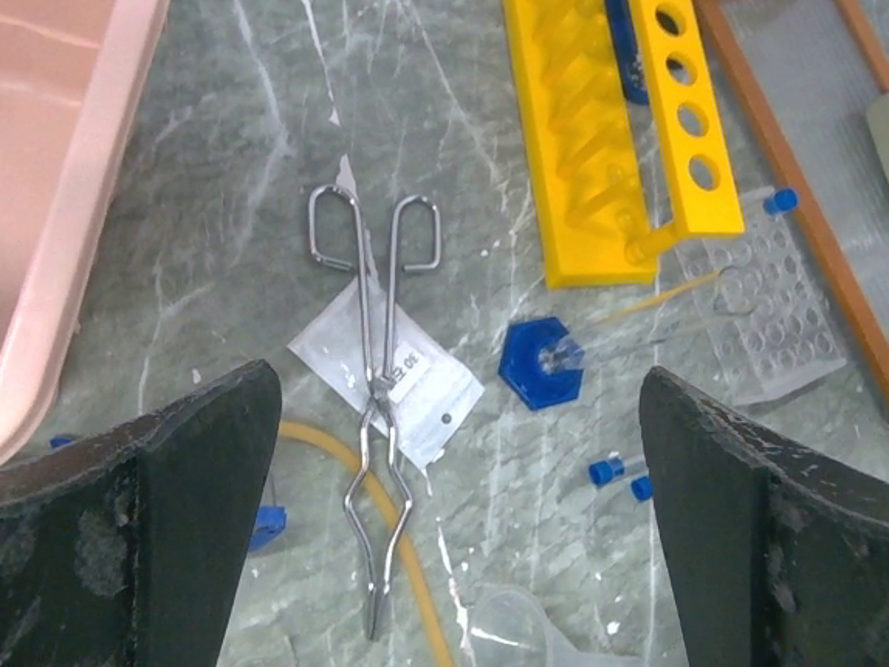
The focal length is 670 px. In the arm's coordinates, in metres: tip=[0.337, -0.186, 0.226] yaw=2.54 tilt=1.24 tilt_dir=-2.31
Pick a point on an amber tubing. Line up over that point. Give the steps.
Amber tubing: at (415, 582)
Where the gripper would land: (310, 459)
Error right in the image ≈ 0.057 m
Error up in the image ≈ -0.058 m
Image right, in the arm's axes = (cos(yaw), sin(yaw)) = (cos(2.54), sin(2.54)) = (-0.824, 0.566)
Image up, in the arm's axes = (-sin(yaw), cos(yaw)) = (-0.566, -0.824)
Move = error right · image right + error up · image up = 0.057 · (-0.824, 0.566) + (-0.058) · (-0.566, -0.824) = (-0.014, 0.080) m
Target = tip + move = (0.337, -0.186) + (-0.014, 0.080) = (0.323, -0.106) m
Distance to move = √((-0.014)² + 0.080²) = 0.081 m
Lined up to begin with (within 0.02 m)? 0.081 ≥ 0.02, so no
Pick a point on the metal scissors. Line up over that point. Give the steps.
Metal scissors: at (377, 384)
Where the gripper would land: (310, 459)
Error right in the image ≈ 0.030 m
Error up in the image ≈ 0.040 m
Image right, in the arm's axes = (cos(yaw), sin(yaw)) = (cos(2.54), sin(2.54)) = (-0.824, 0.566)
Image up, in the arm's axes = (-sin(yaw), cos(yaw)) = (-0.566, -0.824)
Move = error right · image right + error up · image up = 0.030 · (-0.824, 0.566) + 0.040 · (-0.566, -0.824) = (-0.047, -0.016) m
Target = tip + move = (0.337, -0.186) + (-0.047, -0.016) = (0.290, -0.202) m
Distance to move = √((-0.047)² + (-0.016)²) = 0.050 m
Lined up to begin with (within 0.02 m)? 0.050 ≥ 0.02, so no
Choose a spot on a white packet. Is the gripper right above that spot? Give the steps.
White packet: at (434, 396)
Where the gripper would land: (310, 459)
Error right in the image ≈ 0.062 m
Error up in the image ≈ 0.037 m
Image right, in the arm's axes = (cos(yaw), sin(yaw)) = (cos(2.54), sin(2.54)) = (-0.824, 0.566)
Image up, in the arm's axes = (-sin(yaw), cos(yaw)) = (-0.566, -0.824)
Move = error right · image right + error up · image up = 0.062 · (-0.824, 0.566) + 0.037 · (-0.566, -0.824) = (-0.072, 0.005) m
Target = tip + move = (0.337, -0.186) + (-0.072, 0.005) = (0.265, -0.181) m
Distance to move = √((-0.072)² + 0.005²) = 0.072 m
Lined up (within 0.02 m)? 0.072 ≥ 0.02, so no
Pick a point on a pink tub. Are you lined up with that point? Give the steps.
Pink tub: at (64, 236)
Where the gripper would land: (310, 459)
Error right in the image ≈ -0.095 m
Error up in the image ≈ 0.043 m
Image right, in the arm's axes = (cos(yaw), sin(yaw)) = (cos(2.54), sin(2.54)) = (-0.824, 0.566)
Image up, in the arm's axes = (-sin(yaw), cos(yaw)) = (-0.566, -0.824)
Move = error right · image right + error up · image up = -0.095 · (-0.824, 0.566) + 0.043 · (-0.566, -0.824) = (0.054, -0.089) m
Target = tip + move = (0.337, -0.186) + (0.054, -0.089) = (0.391, -0.275) m
Distance to move = √(0.054² + (-0.089)²) = 0.104 m
Lined up (within 0.02 m)? 0.104 ≥ 0.02, so no
